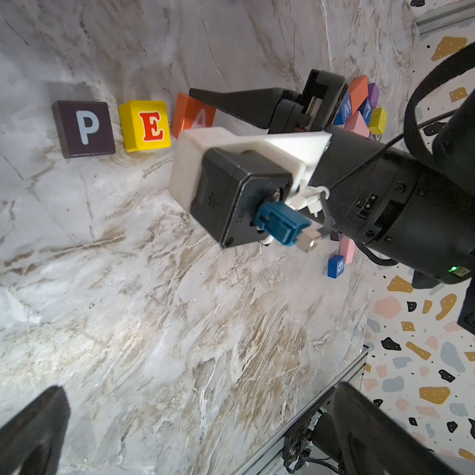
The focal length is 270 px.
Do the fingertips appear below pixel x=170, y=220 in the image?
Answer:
yes
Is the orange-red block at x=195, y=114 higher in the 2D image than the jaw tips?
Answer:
yes
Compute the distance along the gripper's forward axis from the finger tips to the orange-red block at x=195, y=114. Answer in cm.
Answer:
15.9 centimetres
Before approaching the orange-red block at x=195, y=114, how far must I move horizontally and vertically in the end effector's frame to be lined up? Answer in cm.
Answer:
left by 0.4 centimetres; up by 8.1 centimetres
